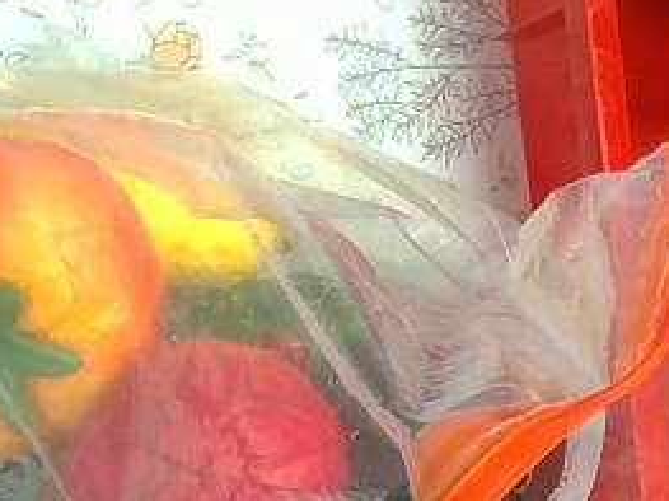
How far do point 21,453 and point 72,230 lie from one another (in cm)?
5.8

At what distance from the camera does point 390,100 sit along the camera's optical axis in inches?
15.39

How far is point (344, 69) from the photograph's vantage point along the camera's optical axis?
0.385 meters

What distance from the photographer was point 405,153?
39.2 cm

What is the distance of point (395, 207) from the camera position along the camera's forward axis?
374 mm

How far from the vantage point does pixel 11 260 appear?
24.8 centimetres

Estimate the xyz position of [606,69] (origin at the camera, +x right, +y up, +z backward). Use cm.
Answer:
(9.1, 6.0, -33.5)

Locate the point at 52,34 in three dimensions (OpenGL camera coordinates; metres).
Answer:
(-0.091, 0.069, -0.348)

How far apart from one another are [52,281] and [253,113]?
5.36 inches

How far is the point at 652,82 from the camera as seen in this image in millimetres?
433

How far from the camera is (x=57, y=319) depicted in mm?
249

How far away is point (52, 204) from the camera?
0.254m

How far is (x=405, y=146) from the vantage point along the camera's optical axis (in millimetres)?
392

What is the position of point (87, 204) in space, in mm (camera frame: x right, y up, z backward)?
(-60, 11, -258)

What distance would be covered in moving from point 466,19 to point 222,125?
114mm
